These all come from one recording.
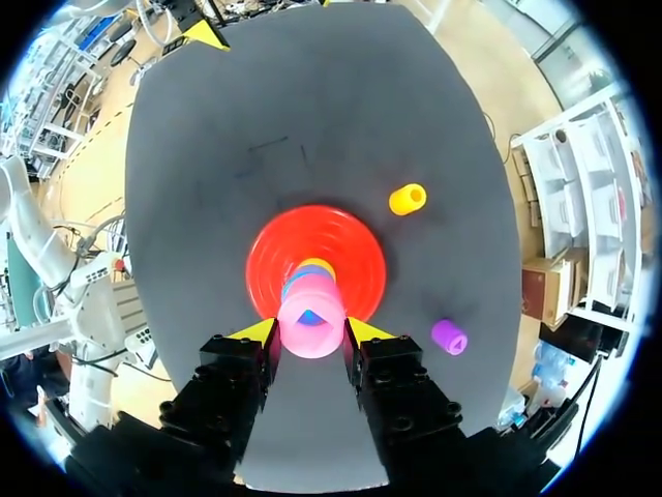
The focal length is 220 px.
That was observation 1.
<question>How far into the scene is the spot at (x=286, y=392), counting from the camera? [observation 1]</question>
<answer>Close to 28.0 cm.</answer>
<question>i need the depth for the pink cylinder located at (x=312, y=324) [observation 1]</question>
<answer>Around 11.0 cm.</answer>
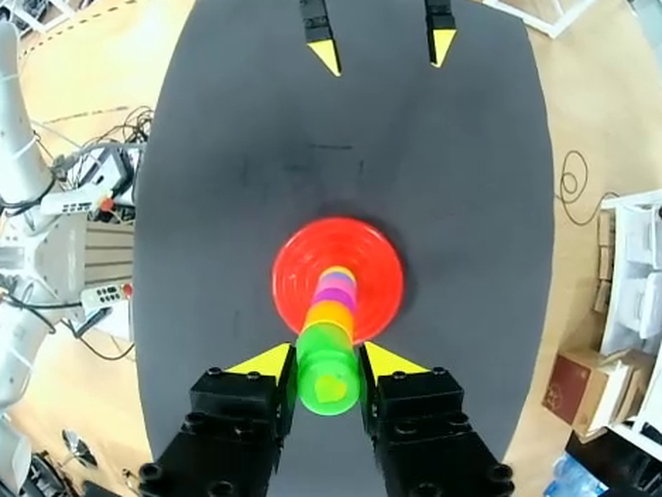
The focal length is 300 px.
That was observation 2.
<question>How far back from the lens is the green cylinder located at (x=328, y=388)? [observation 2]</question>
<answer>Close to 10.4 cm.</answer>
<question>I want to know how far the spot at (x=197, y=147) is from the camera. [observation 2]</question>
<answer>Its depth is about 40.0 cm.</answer>
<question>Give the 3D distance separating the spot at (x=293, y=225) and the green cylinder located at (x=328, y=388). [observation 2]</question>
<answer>Best guess: 31.0 cm.</answer>
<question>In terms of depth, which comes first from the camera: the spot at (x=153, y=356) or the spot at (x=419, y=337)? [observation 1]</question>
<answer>The spot at (x=419, y=337) is nearer.</answer>
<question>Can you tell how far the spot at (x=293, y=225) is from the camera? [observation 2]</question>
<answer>Estimated at 39.8 cm.</answer>
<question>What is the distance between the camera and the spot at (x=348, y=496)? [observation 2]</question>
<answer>Looks like 40.8 cm.</answer>
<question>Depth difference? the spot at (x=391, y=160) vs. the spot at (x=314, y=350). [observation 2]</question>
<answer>The spot at (x=391, y=160) is farther by 27.8 cm.</answer>
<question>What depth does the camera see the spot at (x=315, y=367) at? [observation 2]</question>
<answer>I'd estimate 10.6 cm.</answer>
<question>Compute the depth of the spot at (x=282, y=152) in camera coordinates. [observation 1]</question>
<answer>Roughly 26.9 cm.</answer>
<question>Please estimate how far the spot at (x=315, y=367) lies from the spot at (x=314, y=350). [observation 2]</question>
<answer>0.8 cm or so.</answer>
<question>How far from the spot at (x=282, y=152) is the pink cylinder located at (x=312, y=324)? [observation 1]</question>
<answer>roughly 23.1 cm</answer>
